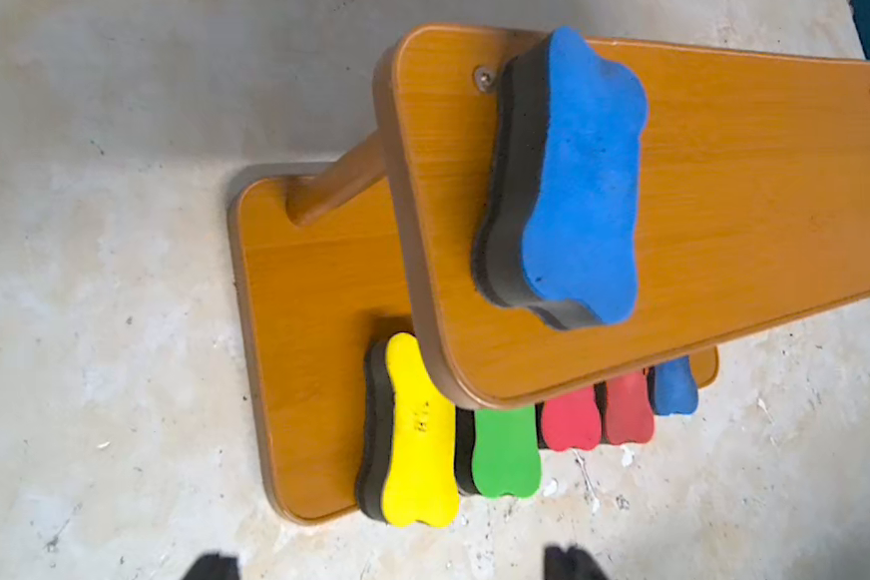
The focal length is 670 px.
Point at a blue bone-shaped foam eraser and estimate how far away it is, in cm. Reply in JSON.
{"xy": [565, 193], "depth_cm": 16.6}
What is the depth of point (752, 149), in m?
0.25
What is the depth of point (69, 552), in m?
0.23
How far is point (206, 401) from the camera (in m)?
0.27
